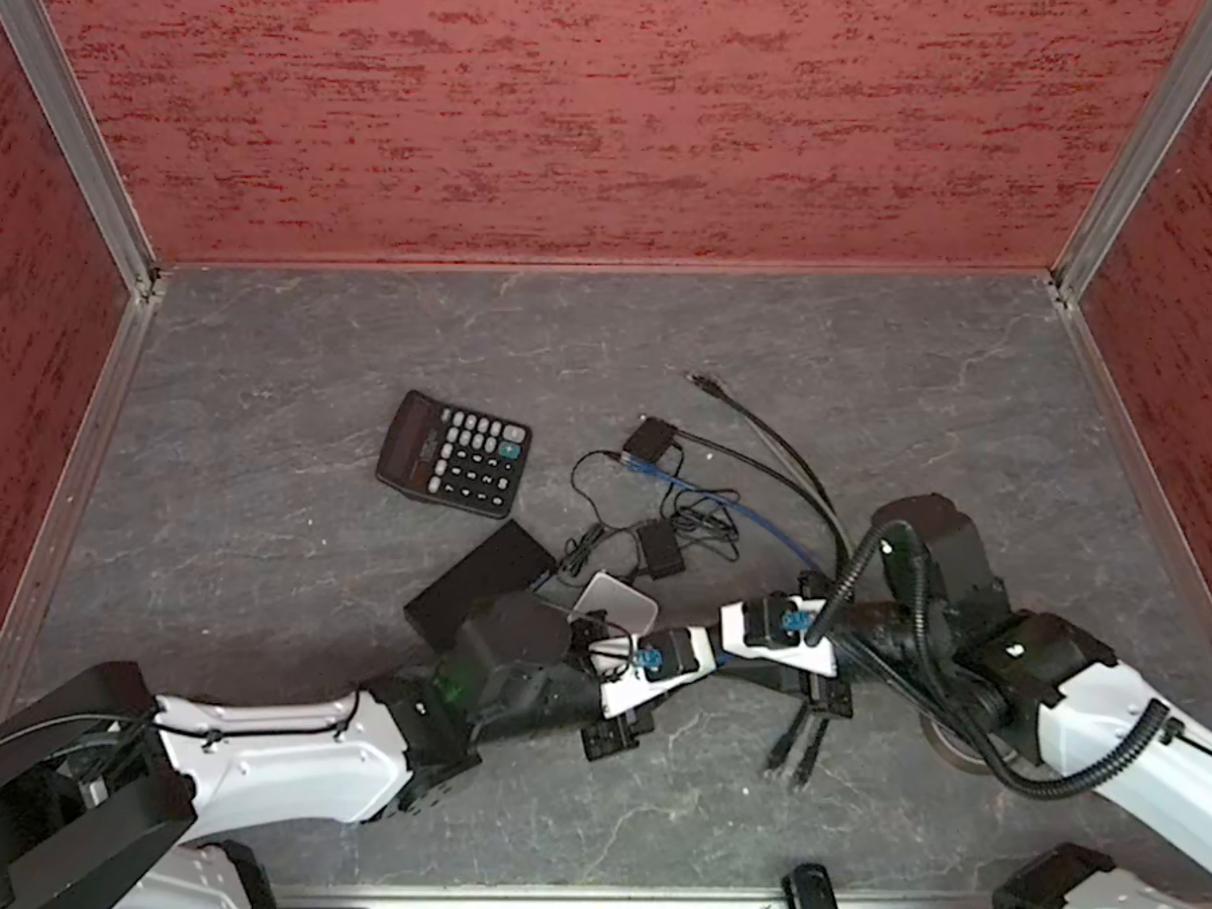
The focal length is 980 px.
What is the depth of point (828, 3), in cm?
98.7
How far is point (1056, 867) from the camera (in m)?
0.68
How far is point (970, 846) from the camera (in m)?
0.82
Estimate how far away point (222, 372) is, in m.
1.14
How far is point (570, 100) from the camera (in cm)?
107.1
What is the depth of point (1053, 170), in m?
1.16
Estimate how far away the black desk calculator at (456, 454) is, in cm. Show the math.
Edge pixels: (386, 433), (525, 476)
Physical size ≈ 15.4 cm
Apparent size = √((525 − 386)² + (476 − 433)²) = 145 px
Distance = focal length × physical size ÷ apparent size = 980 × 15.4 ÷ 145 = 104.1 cm
